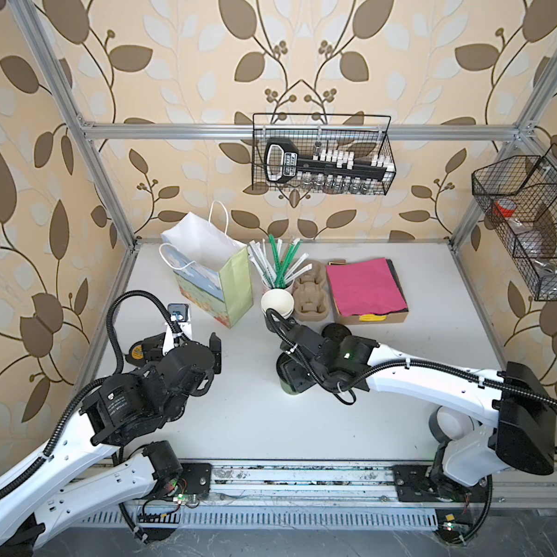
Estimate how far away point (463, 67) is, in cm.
82.2
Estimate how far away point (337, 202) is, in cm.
114.2
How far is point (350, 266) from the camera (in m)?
1.096
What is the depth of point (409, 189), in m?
1.097
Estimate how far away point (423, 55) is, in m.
0.799
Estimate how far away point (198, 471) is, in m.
0.763
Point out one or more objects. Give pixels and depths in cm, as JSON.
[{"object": "brown pulp cup carrier", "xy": [311, 296], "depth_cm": 101.6}, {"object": "white wrapped straw", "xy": [256, 252], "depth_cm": 95.4}, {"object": "magenta paper napkin stack", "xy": [369, 287], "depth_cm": 104.8}, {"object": "red capped clear bottle", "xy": [502, 207], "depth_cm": 88.0}, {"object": "brown cardboard napkin box", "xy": [392, 316], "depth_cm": 99.3}, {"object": "black handheld tool in basket", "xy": [282, 163], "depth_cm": 86.0}]
